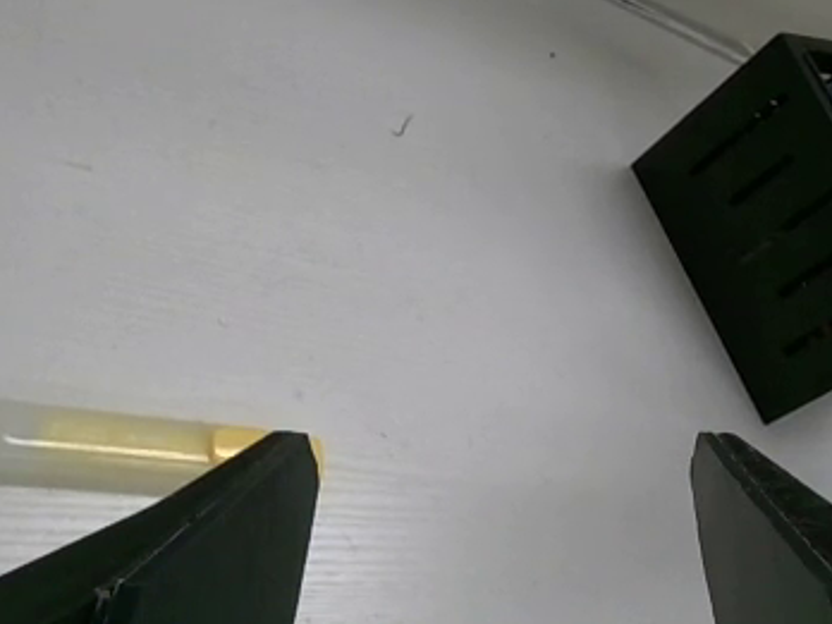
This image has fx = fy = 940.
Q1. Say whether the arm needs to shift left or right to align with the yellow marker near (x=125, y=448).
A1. left

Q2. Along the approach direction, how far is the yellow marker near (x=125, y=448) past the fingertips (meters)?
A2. 0.091 m

